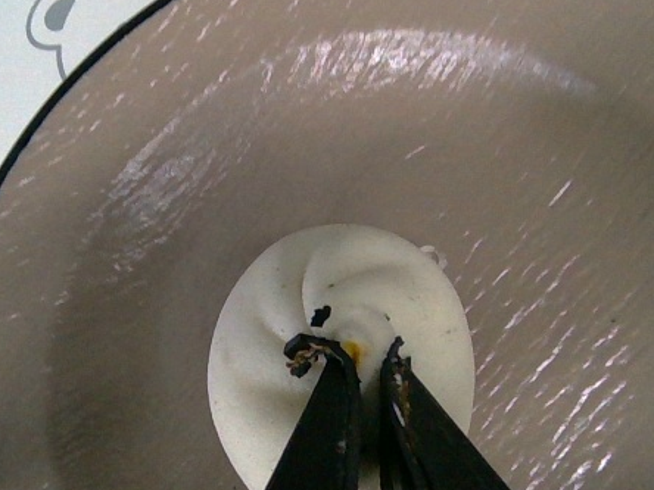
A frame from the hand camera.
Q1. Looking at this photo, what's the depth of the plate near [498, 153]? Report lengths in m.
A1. 0.146 metres or so.

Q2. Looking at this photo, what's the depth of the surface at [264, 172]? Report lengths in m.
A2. Roughly 0.163 metres from the viewpoint.

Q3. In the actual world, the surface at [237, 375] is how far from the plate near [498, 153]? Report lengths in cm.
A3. That's roughly 8.6 centimetres.

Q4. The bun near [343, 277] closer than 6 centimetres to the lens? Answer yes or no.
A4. no

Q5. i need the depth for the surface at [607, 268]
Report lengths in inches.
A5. 5.2 inches from the camera.

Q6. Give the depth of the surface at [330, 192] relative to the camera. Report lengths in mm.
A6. Roughly 159 millimetres from the viewpoint.

